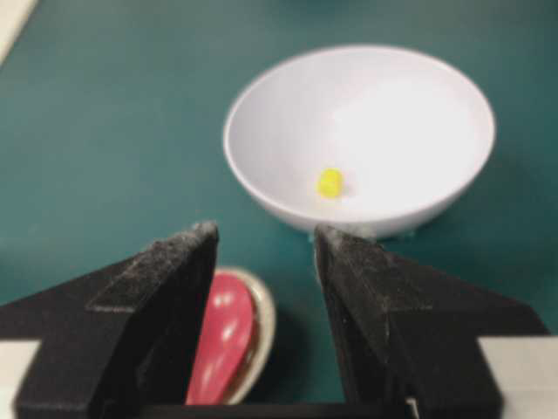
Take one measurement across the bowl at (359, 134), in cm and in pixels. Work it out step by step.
Real size ≈ 15.2 cm
Edges: (224, 125), (490, 153)
Size in pixels = √((490 − 224)² + (153 − 125)²) = 267 px
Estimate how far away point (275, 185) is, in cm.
37.1
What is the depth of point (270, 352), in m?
0.308
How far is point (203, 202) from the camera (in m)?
0.391
